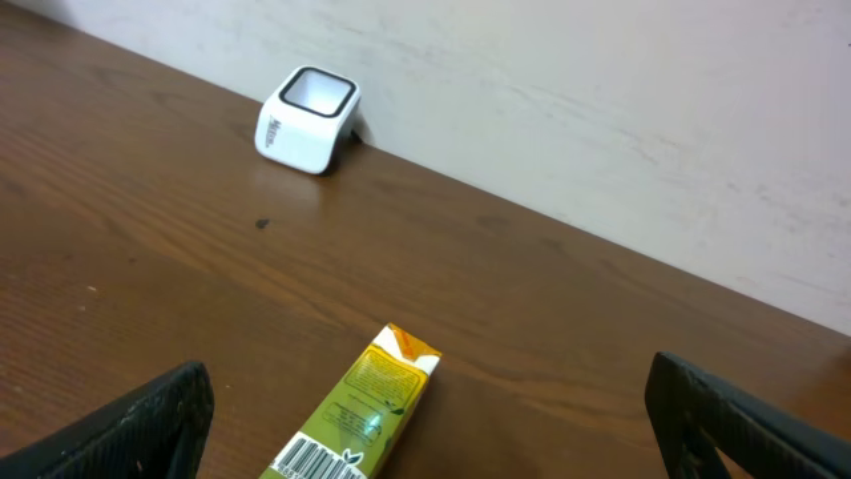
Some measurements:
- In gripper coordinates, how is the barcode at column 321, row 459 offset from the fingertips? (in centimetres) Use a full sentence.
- Seen from the gripper's frame, the fingertips reach the barcode at column 321, row 459 by moving 4.3 cm left, 9.1 cm down and 5.5 cm forward.
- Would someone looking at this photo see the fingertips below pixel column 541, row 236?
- Yes.
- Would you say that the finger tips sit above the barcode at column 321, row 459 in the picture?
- Yes.
